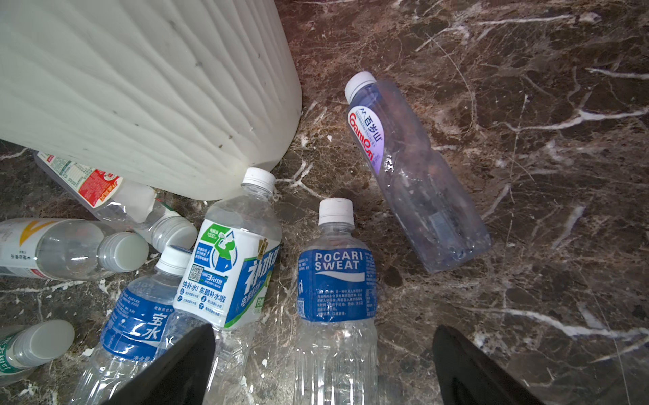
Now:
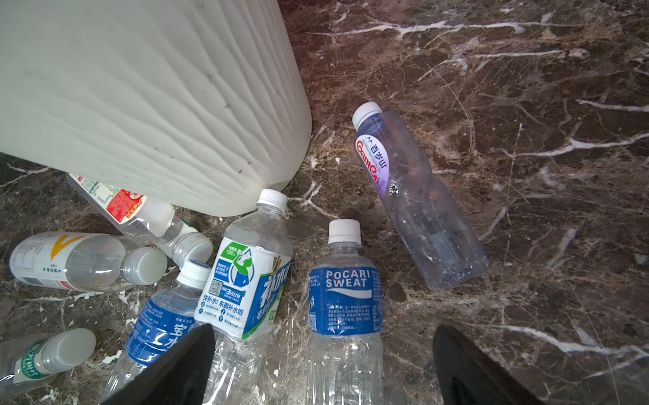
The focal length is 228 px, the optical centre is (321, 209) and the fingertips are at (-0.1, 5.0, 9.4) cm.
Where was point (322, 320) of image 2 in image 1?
[311, 305]
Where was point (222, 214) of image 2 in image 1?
[207, 197]
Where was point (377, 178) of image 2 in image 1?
[371, 153]
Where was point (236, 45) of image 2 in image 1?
out of view
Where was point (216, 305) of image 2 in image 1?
[196, 292]
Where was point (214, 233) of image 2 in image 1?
[198, 218]
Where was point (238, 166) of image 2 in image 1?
[217, 140]
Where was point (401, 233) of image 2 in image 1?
[397, 213]
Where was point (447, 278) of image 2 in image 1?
[447, 258]
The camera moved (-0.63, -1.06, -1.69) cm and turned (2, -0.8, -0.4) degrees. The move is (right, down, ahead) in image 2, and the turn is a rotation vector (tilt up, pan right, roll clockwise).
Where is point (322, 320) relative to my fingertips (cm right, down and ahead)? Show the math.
Match in image 1: (311, 305)
Lens distortion: small
With the camera's turn undone = (311, 305) rotated by (-2, 0.8, 0.4) degrees = (313, 314)
Parallax in x = 313 - 322 = -9 px, too small to triangulate
Depth ≈ 17.9 cm
Right of the camera ≈ 0.1 cm
Down from the camera ≈ 8.1 cm
From the fingertips = (right, down, depth) - fingertips = (0.1, 8.1, 17.9) - (-0.1, 5.0, 9.4) = (0.2, 3.1, 8.5) cm
If I closed now, would that point be between the fingertips? no
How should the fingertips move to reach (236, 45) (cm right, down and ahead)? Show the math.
Match in image 1: out of view, so can't triangulate
Depth ≈ 14.3 cm
Right of the camera ≈ -5.4 cm
Down from the camera ≈ -9.7 cm
From the fingertips = (right, down, depth) - fingertips = (-5.4, -9.7, 14.3) - (-0.1, 5.0, 9.4) = (-5.3, -14.7, 4.9) cm
If I closed now, would that point be between the fingertips? no
